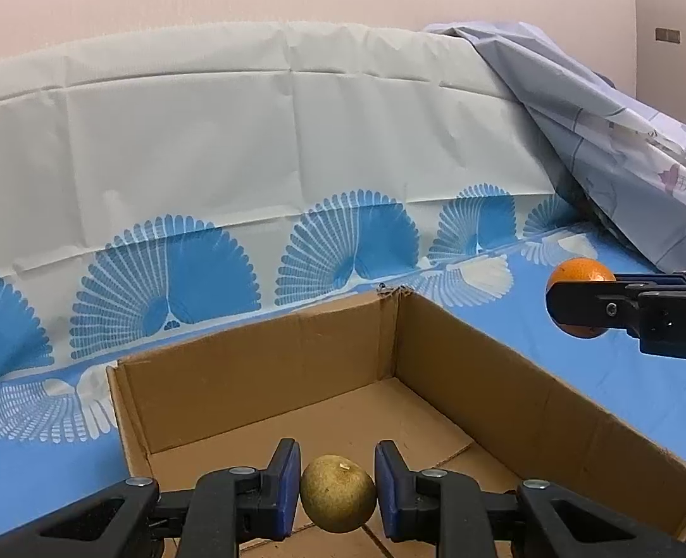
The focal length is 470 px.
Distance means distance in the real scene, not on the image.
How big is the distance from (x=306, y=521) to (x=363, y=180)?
544 mm

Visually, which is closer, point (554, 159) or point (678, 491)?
point (678, 491)

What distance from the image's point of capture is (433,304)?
422 mm

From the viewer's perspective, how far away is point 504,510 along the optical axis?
8.6cm

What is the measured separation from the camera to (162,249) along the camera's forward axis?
57.9 cm

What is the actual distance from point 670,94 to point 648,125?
7.084 ft

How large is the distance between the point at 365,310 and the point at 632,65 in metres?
1.860

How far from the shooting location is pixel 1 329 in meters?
0.466

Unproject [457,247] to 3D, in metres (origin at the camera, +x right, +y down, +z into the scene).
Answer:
(0.215, -0.061, 0.869)

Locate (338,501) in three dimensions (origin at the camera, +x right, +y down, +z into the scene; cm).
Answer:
(-0.1, 6.1, 11.9)

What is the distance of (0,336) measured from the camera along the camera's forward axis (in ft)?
1.527

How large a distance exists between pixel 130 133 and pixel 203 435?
387 mm

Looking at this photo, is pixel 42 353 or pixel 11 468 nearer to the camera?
pixel 11 468

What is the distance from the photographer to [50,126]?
48.1cm

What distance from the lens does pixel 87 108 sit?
1.656 ft

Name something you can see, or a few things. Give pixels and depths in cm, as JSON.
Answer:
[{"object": "yellow-green round fruit", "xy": [338, 494], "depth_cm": 12.0}, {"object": "rumpled light-blue sheet", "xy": [638, 155], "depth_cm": 80.0}, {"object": "open cardboard box", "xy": [480, 358], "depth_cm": 37.6}]

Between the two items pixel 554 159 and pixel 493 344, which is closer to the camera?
pixel 493 344

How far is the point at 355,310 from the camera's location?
43.4 cm
